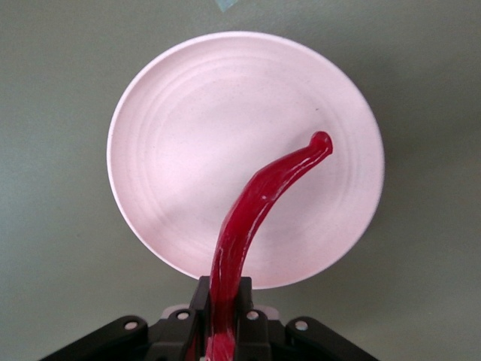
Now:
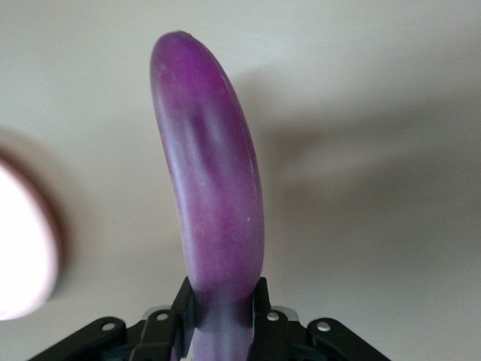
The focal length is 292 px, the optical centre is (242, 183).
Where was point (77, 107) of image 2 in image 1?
out of view
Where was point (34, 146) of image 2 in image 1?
[343, 29]
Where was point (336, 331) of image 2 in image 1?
on the gripper
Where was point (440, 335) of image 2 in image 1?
out of view
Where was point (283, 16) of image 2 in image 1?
out of view
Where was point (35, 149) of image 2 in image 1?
[345, 34]
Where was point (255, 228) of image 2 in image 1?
moved
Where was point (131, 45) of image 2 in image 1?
out of view
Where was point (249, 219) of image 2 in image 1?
moved
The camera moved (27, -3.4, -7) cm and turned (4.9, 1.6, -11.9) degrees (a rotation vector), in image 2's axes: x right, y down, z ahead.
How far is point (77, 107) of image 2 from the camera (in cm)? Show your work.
Same point in image 1: out of view, so can't triangulate
Estimated depth ≈ 24.9 cm
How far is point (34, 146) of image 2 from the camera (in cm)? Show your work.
Same point in image 1: (343, 29)
Lens distortion: small
Without the rotation = (343, 29) rotated by (-4.9, -1.6, 11.9) degrees = (356, 83)
Disparity in x = 356 - 34 = 322 px
Pixels from centre = 356 - 242 = 114 px
Depth = (focal length · move right - pixels from centre · move ahead) / disparity = (292 · 27 - 114 · (-7)) / 322 = (7884 - (-798)) / 322 = 8682 / 322 = 27.0 cm
